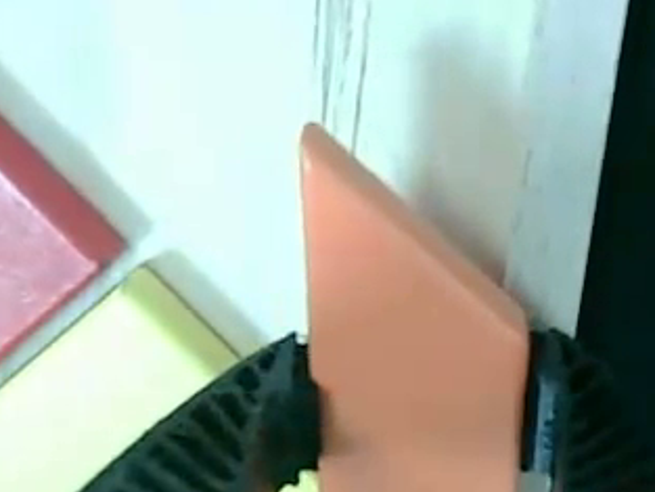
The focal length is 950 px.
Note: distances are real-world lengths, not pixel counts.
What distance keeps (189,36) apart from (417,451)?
60 mm

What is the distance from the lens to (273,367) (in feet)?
0.40

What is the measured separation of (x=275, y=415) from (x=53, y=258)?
4.0 centimetres

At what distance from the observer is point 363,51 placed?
11.8 centimetres

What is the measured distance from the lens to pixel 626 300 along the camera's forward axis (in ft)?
0.41

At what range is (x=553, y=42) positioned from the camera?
112 mm

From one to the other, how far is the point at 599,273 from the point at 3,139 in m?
0.08

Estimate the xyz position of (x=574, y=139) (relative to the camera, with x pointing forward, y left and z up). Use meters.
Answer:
(0.116, -0.031, 0.013)

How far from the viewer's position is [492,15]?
0.11 m

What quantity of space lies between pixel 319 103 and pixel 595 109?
0.04 meters

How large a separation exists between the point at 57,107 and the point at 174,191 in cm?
1.8

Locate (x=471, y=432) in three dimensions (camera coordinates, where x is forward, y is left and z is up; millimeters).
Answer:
(116, -18, -23)

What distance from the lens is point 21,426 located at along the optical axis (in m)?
0.15

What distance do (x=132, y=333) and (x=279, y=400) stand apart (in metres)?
0.03

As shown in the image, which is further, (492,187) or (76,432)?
(76,432)

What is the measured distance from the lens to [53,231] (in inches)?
5.15

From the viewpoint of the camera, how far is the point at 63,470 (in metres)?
0.15

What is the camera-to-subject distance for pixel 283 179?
12.7cm

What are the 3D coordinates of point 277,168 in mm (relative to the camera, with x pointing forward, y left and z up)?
(126, 7, 10)

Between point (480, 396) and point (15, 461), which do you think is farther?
point (15, 461)

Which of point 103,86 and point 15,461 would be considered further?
point 15,461
